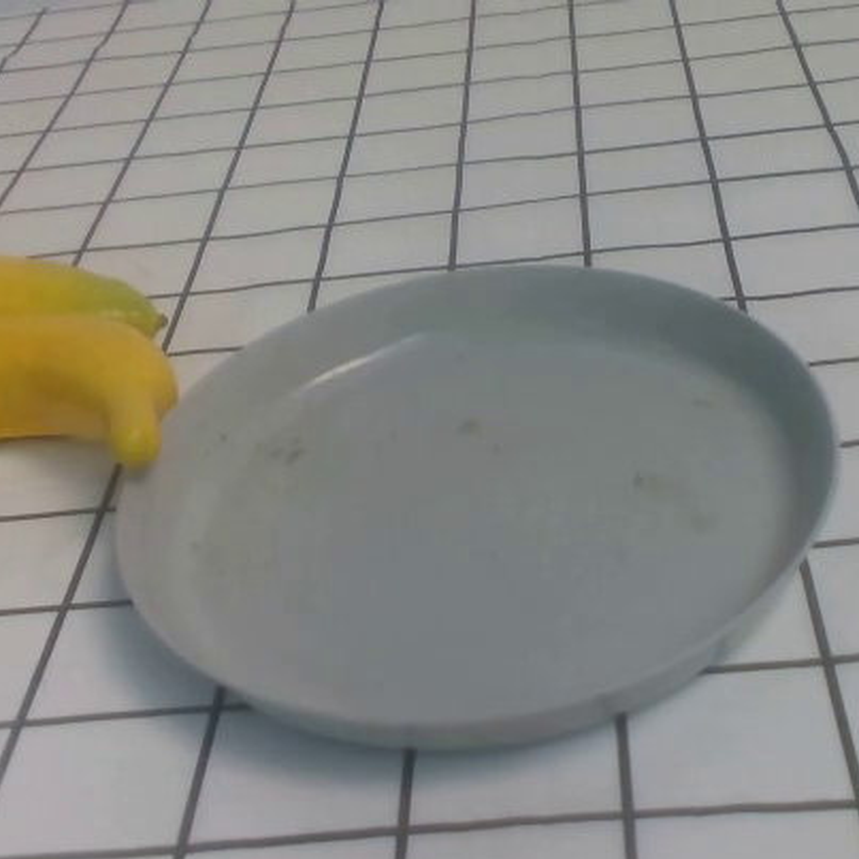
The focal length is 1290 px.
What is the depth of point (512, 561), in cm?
33.8
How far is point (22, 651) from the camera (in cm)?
34.0
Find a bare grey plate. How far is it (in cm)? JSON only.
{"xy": [474, 491], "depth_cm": 36.2}
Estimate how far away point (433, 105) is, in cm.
57.4
